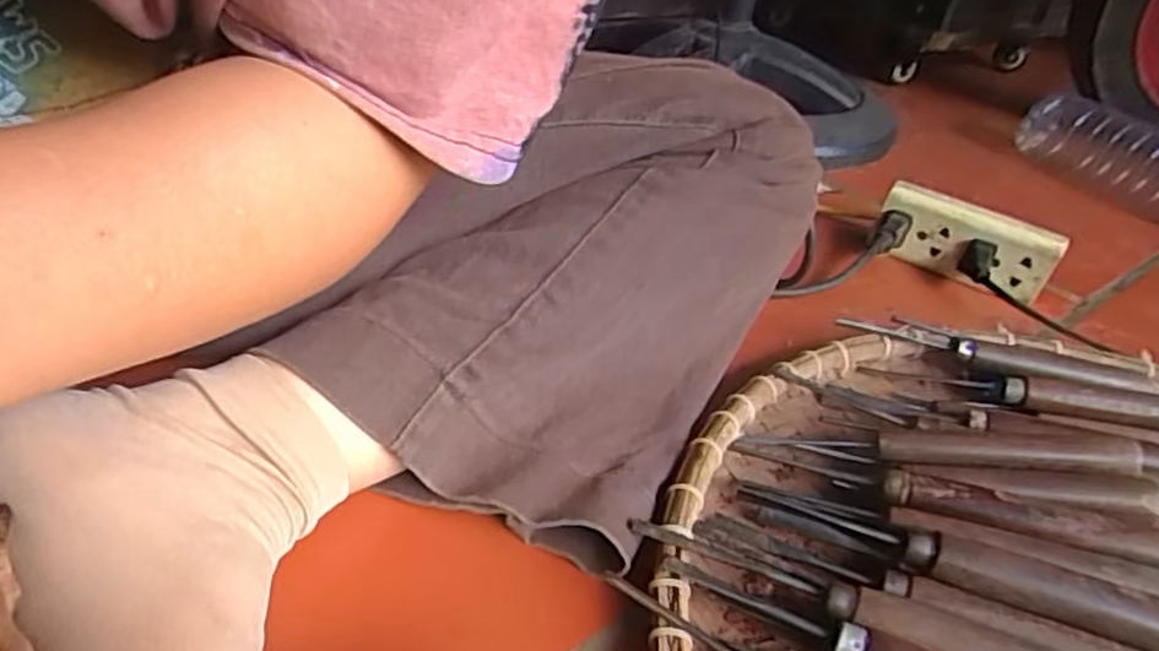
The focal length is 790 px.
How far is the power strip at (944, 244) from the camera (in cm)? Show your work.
Edge pixels: (880, 209), (1055, 270)
Real size ~ 14.0 cm
Apparent size = sqrt((1055 - 880)**2 + (270 - 209)**2) = 185 px
Depth = focal length * real size / apparent size = 790 * 14.0 / 185 = 59.8 cm
